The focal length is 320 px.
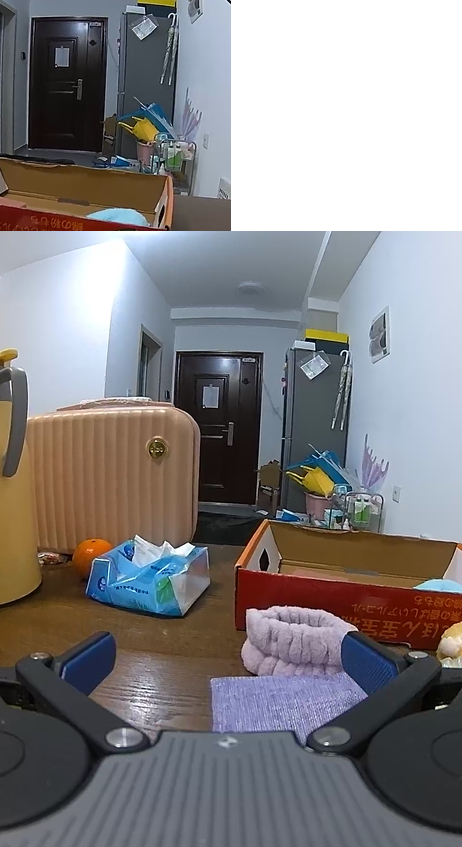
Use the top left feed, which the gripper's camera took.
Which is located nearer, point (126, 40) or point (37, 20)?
point (126, 40)

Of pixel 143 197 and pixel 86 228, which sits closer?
pixel 86 228

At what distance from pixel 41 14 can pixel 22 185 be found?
455.1 centimetres

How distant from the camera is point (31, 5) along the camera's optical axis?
15.252 feet

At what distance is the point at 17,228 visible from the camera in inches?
12.56

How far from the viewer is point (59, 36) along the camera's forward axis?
15.512 ft

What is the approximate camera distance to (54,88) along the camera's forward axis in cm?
479.0

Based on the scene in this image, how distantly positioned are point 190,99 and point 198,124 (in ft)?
1.19

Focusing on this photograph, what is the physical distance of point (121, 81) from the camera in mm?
3089

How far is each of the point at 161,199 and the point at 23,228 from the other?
0.829 ft

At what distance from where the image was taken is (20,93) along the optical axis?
444.8 centimetres

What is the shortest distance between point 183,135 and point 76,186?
2062 millimetres

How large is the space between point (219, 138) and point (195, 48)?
900mm

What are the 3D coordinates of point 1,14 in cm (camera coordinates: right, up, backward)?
(-139.6, 136.7, -377.3)

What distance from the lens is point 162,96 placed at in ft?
10.13

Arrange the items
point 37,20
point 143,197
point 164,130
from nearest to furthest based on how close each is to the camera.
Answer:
1. point 143,197
2. point 164,130
3. point 37,20

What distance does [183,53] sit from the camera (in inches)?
107.34

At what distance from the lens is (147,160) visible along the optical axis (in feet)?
8.71

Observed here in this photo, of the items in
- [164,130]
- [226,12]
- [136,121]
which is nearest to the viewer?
[226,12]

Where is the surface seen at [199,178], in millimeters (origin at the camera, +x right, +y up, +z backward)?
(539, -373, -1927)

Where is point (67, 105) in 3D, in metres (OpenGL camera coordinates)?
(-0.714, 0.168, -4.801)

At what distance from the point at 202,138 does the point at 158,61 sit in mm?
1268

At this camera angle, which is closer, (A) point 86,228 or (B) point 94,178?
(A) point 86,228
